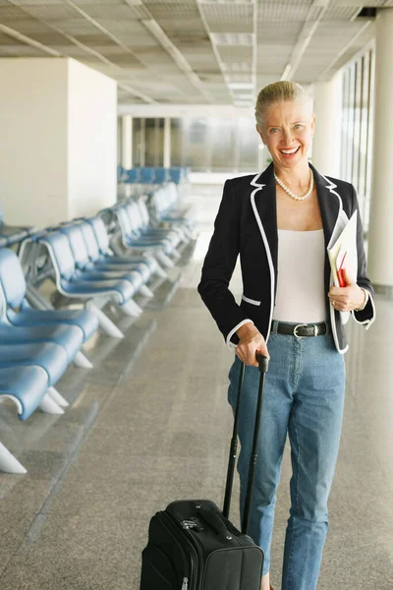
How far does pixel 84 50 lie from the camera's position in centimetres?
1059

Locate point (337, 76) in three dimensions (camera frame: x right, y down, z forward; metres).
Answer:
(2.69, -4.17, 16.17)

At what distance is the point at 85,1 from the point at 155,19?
1.03m

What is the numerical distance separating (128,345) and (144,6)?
318 cm

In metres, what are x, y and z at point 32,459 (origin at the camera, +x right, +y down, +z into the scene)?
(-0.75, 0.75, 3.88)

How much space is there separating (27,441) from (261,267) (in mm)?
2300

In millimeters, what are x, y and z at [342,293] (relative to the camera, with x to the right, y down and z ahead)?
(363, -4, 2109)

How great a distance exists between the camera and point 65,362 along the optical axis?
4090mm

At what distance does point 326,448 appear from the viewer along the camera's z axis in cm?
227

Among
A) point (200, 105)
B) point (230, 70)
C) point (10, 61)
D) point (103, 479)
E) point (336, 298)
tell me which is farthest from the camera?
point (200, 105)

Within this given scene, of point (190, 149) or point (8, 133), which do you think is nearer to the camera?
point (8, 133)

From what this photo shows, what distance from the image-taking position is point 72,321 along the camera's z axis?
16.1ft

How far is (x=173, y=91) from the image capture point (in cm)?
1891

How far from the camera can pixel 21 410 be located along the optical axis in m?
3.37

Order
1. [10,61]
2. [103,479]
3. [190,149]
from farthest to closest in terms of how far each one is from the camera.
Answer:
1. [190,149]
2. [10,61]
3. [103,479]

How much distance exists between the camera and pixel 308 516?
2.32 metres

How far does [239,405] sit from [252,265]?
375mm

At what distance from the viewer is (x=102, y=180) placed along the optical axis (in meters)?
13.3

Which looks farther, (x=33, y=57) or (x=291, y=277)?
(x=33, y=57)

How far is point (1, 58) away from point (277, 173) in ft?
30.8

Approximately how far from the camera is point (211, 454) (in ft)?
13.1

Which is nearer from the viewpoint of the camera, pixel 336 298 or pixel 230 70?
pixel 336 298

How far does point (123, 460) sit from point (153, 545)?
1.80 metres
